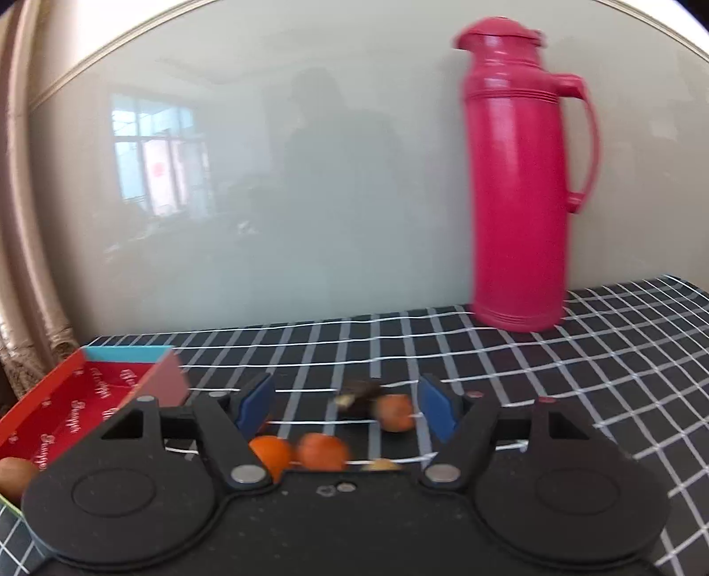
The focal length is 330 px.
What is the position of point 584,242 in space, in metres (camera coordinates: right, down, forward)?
(0.381, -0.094, 0.427)

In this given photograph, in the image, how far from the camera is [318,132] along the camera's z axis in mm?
407

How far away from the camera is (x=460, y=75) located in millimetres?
359

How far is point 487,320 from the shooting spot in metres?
0.386

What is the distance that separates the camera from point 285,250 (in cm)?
47.0

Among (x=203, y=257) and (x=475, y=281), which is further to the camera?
(x=203, y=257)

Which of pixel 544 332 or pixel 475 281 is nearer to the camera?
pixel 544 332

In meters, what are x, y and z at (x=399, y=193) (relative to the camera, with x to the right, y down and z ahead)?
(0.071, -0.145, 0.430)

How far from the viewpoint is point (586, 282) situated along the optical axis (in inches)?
17.67

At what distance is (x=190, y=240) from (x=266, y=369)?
257 mm

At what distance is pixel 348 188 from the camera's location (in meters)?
0.432

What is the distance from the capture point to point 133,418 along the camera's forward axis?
0.073 m

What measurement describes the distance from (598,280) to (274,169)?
21.72 inches

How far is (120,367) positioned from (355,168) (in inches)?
15.66

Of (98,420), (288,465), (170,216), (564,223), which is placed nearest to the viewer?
(288,465)

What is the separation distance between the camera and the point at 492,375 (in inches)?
11.61

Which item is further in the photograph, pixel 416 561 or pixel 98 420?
pixel 98 420

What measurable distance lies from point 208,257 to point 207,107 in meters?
0.234

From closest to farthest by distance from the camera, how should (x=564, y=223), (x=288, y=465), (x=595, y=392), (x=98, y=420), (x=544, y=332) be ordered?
(x=288, y=465) → (x=595, y=392) → (x=98, y=420) → (x=564, y=223) → (x=544, y=332)

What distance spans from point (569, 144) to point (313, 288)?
456 millimetres

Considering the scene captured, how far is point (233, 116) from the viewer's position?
1.316 ft

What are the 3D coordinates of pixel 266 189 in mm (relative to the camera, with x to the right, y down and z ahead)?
(-115, -156, 440)

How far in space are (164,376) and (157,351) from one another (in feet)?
0.141
